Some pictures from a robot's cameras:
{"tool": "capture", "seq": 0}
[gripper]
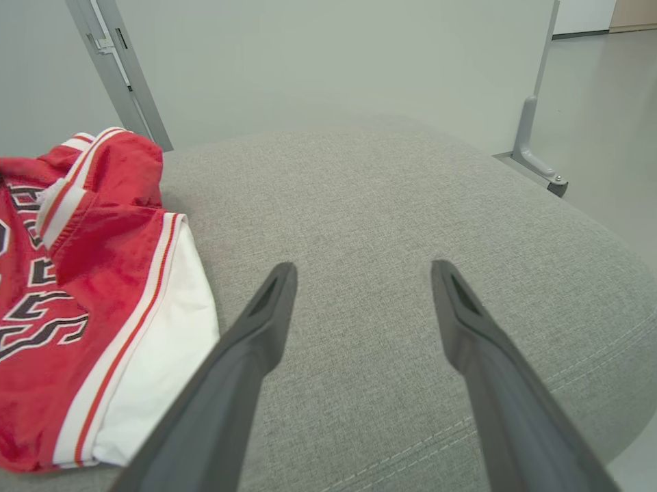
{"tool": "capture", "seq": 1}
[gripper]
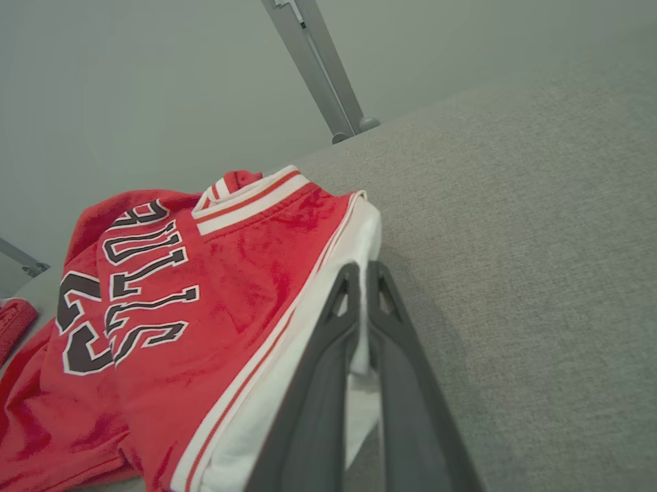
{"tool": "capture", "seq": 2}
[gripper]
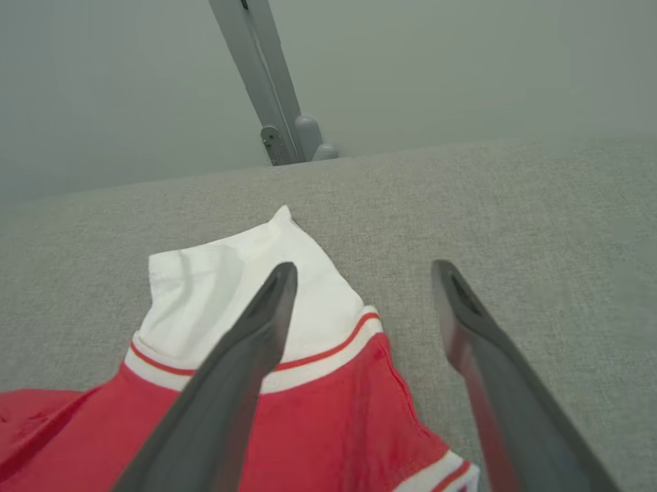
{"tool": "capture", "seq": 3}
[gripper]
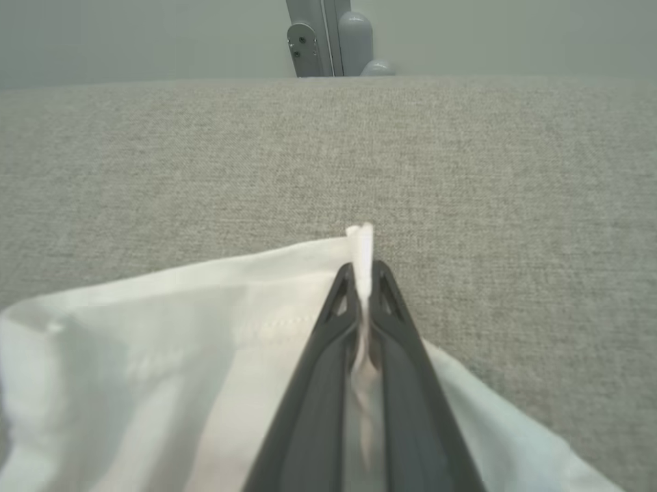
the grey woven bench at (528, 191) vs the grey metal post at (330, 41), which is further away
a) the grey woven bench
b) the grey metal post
b
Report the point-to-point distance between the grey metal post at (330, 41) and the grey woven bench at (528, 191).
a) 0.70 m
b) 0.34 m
b
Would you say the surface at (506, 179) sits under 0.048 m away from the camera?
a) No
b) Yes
a
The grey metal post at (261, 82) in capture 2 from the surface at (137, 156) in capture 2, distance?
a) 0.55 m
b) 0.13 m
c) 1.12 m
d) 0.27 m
d
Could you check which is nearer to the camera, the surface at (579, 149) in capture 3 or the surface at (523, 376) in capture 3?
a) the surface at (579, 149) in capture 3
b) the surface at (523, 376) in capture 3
b
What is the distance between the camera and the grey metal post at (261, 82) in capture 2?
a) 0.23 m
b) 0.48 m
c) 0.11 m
b
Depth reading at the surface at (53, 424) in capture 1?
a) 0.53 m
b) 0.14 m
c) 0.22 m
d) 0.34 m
c
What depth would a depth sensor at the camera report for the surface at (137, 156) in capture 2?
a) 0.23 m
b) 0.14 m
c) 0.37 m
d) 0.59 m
d
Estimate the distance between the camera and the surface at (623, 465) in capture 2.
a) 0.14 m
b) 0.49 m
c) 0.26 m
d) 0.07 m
a
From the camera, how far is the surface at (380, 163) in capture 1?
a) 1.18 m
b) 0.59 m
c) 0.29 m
c
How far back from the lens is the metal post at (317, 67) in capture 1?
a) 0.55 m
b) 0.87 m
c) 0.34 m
a
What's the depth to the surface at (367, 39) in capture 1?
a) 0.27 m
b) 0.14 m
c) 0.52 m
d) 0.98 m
c
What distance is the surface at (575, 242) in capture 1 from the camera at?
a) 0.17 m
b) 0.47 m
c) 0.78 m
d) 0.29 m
a
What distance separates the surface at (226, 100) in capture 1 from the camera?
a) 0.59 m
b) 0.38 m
a
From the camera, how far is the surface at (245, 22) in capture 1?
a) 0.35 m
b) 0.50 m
b
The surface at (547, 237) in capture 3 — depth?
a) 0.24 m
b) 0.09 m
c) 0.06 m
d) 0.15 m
b
